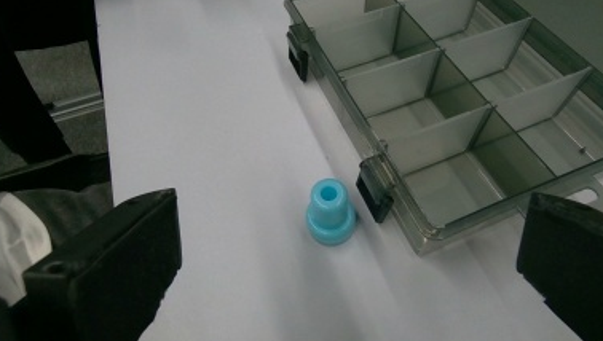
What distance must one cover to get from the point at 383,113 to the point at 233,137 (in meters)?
0.10

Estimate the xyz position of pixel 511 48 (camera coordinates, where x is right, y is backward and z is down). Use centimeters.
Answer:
(13.8, -22.2, -8.0)

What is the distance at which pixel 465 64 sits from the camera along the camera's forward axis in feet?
0.72

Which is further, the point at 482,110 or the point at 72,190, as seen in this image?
the point at 72,190

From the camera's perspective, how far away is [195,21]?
302mm

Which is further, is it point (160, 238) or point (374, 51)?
point (374, 51)

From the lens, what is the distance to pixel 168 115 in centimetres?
24.7

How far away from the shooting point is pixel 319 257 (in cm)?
18.4

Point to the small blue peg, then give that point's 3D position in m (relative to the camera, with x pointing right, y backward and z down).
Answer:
(329,212), at (0.013, -0.161, 0.020)

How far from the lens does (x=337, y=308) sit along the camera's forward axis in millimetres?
169

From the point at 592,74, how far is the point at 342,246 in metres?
0.17

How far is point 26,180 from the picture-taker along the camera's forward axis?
0.39m

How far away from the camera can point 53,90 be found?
1307 millimetres

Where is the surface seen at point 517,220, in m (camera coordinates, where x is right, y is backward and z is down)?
(0.118, -0.183, 0.027)

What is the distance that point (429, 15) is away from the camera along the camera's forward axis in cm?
23.9

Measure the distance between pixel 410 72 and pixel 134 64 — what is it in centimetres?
21.3

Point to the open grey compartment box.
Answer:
[485, 118]

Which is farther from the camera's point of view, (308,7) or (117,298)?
(308,7)

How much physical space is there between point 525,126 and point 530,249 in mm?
167
